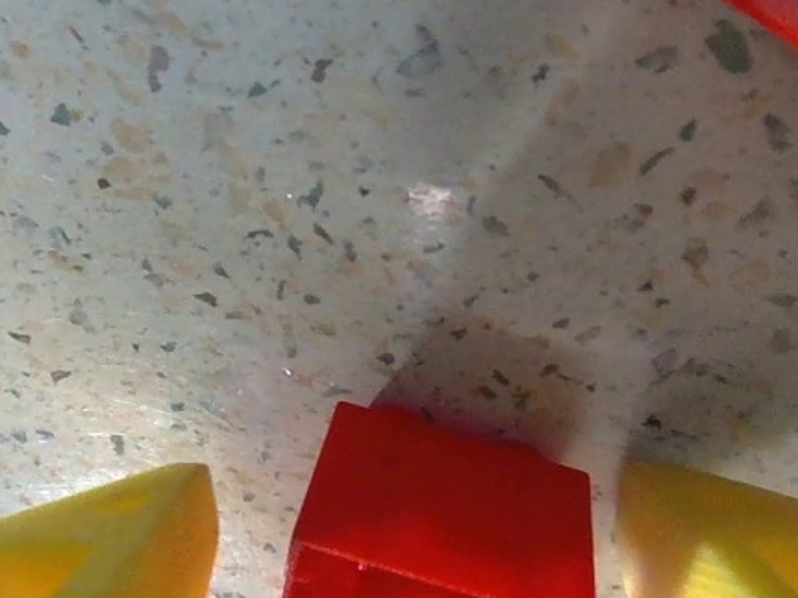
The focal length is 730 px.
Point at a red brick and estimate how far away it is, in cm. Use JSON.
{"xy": [439, 565], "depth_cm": 7.2}
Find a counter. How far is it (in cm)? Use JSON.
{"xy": [89, 56], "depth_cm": 7.4}
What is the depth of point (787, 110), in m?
0.064
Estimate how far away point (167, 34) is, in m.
0.071
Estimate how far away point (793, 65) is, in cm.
6.2
